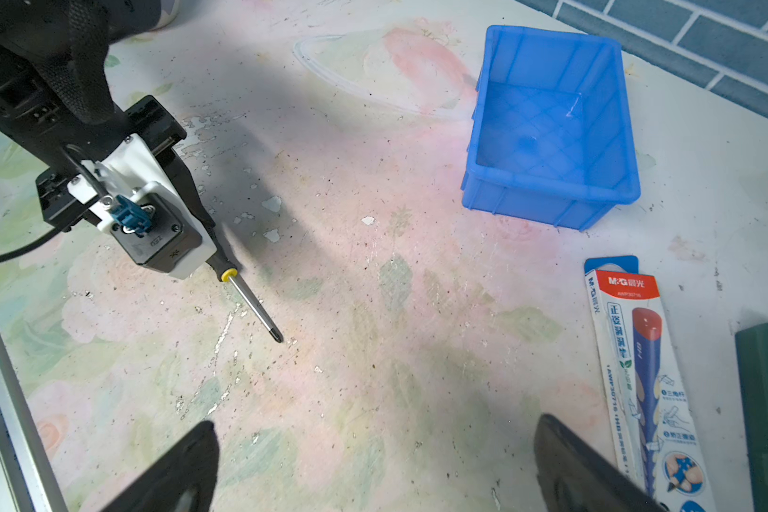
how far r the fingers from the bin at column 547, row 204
My estimate: 0.261 meters.
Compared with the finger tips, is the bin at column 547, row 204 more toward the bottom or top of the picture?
The bin at column 547, row 204 is closer to the top edge than the finger tips.
